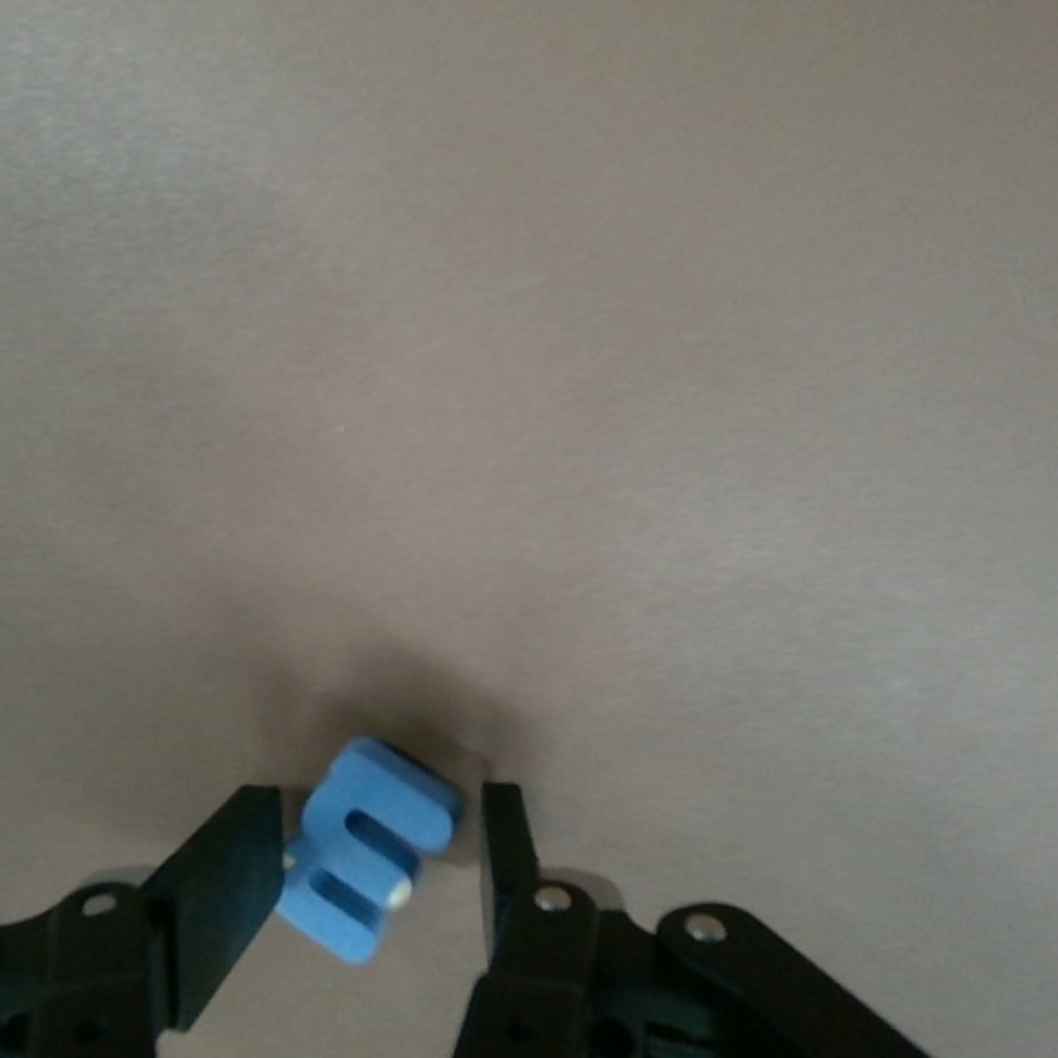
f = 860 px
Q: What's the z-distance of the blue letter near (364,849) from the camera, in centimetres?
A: 14.7
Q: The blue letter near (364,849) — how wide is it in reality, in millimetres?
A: 23
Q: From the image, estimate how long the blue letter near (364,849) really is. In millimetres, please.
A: 35
